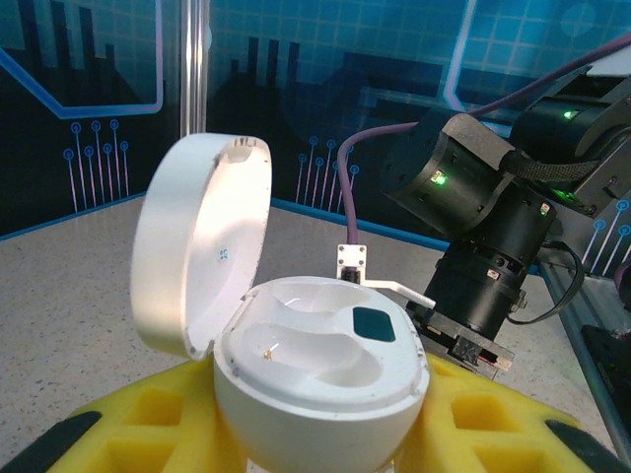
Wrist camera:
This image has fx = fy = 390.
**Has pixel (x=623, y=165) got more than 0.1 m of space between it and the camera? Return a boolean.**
True

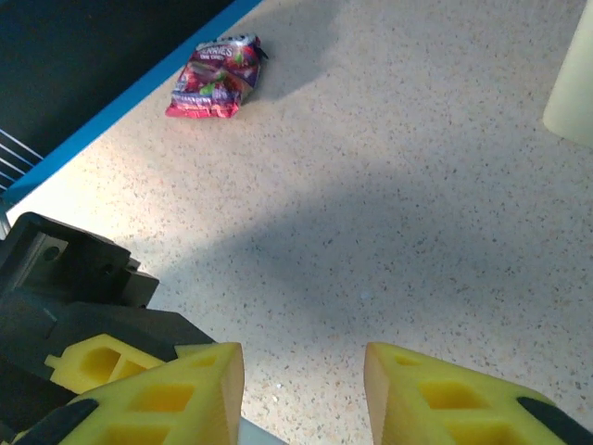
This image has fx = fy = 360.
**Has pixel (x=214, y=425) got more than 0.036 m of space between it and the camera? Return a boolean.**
True

